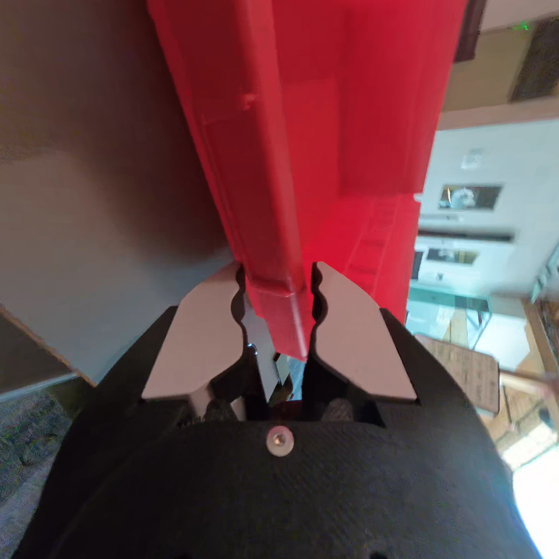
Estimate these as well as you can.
nearer item, point 379,398 vs point 171,498 - point 171,498
nearer the camera, point 402,260 or point 483,136 - point 402,260
point 483,136–point 379,398 distance - 499.6 cm
point 150,534 z distance from camera - 3.8 cm
point 29,154 vs point 293,347 farther - point 293,347
